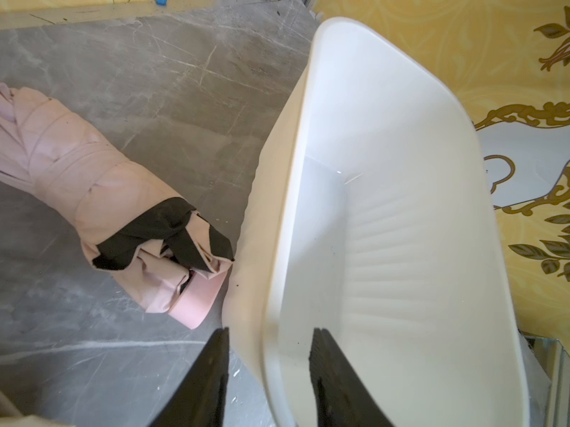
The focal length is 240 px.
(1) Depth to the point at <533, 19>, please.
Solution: 29.9 centimeters
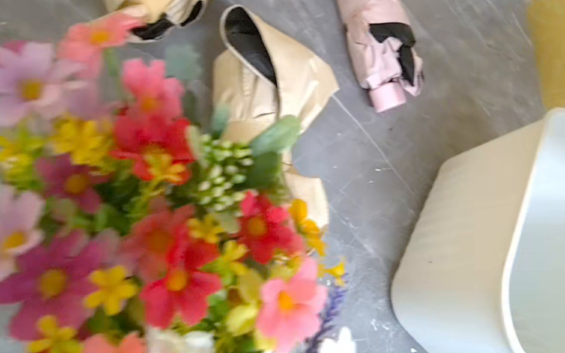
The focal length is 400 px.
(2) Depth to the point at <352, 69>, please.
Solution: 45.4 centimeters
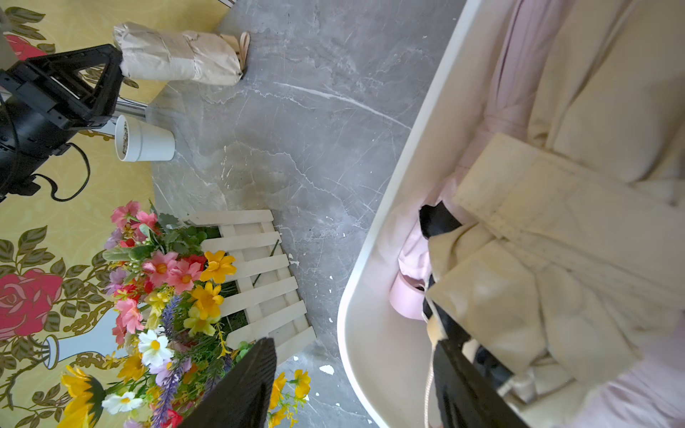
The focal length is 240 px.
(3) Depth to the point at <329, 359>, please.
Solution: 33.7 centimeters
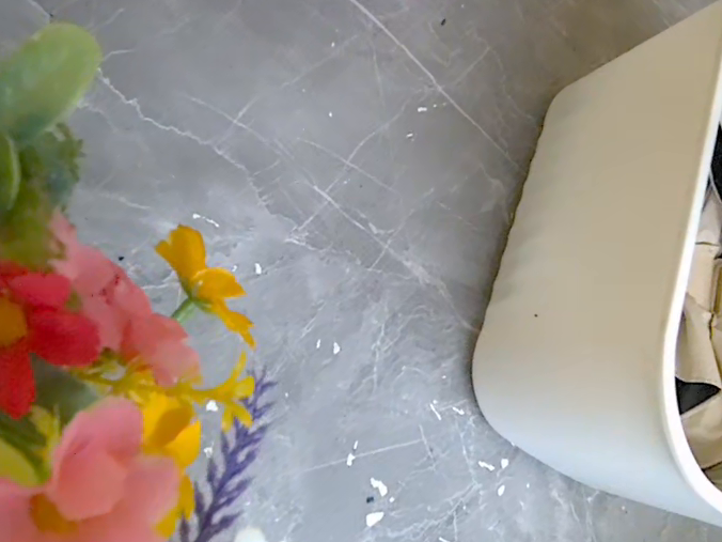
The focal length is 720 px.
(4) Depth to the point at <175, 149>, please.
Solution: 31.5 centimeters
